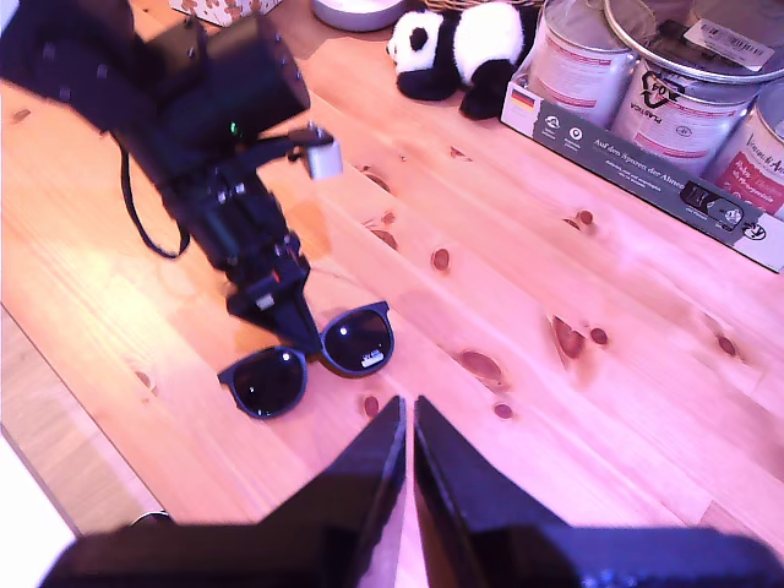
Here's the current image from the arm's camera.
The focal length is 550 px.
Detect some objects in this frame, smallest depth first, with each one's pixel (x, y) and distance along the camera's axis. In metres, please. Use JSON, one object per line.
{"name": "white tin can", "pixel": [750, 167], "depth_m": 0.464}
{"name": "white tin can", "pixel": [685, 121], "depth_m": 0.473}
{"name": "round metal lid", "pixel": [724, 42], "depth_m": 0.486}
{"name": "grey cardboard tray", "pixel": [755, 234], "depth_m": 0.492}
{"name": "white tin can", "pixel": [578, 64], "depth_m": 0.500}
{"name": "round metal lid", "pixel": [583, 23], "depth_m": 0.502}
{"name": "panda plush toy", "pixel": [479, 49], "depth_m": 0.582}

